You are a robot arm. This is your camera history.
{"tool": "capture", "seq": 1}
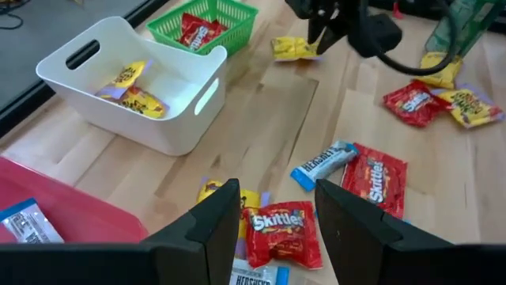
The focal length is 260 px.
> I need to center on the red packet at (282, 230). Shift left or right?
right
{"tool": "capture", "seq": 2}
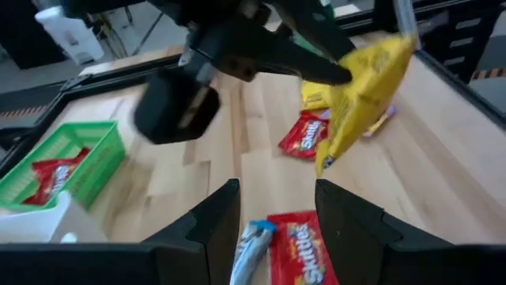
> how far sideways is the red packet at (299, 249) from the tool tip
right: 0.032m
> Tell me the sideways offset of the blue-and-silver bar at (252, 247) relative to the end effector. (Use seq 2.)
left: 0.013m
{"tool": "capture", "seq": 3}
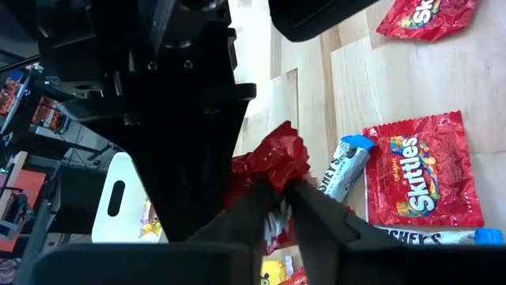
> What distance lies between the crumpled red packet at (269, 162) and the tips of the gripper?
0.013m
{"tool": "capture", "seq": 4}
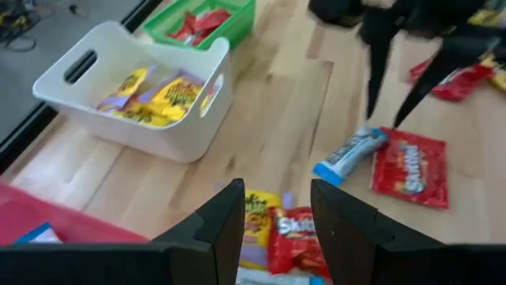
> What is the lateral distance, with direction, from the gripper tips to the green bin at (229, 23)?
left: 0.048m
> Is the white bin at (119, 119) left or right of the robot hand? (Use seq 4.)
left
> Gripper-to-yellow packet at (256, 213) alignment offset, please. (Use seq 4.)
left: 0.009m / down: 0.090m
